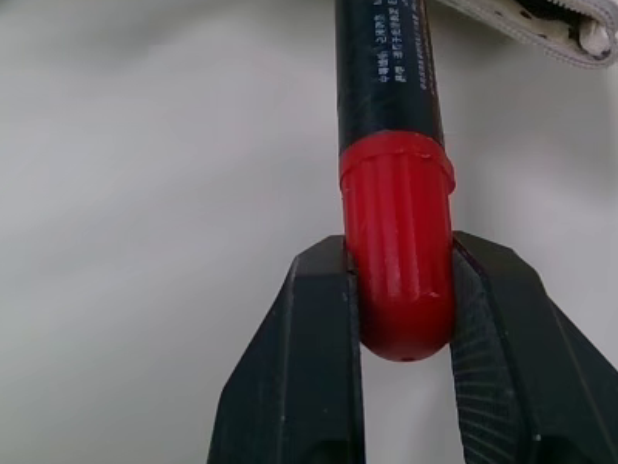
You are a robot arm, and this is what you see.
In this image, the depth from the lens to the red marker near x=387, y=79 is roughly 100 millimetres.
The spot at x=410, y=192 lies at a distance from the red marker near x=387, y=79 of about 22 millimetres.
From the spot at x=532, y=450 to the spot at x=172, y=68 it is 163 millimetres.
